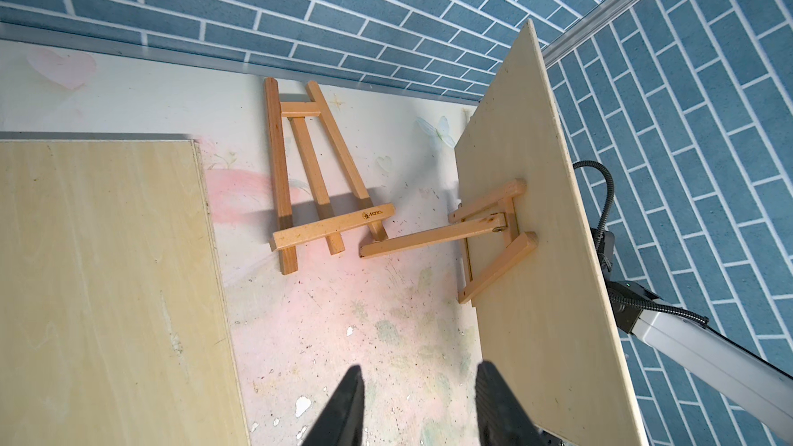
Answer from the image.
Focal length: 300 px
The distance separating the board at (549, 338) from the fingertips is 0.29m.
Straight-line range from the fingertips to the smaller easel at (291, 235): 0.34m.
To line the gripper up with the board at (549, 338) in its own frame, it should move 0.14m right and 0.19m down.
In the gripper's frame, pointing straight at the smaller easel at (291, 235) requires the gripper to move down.
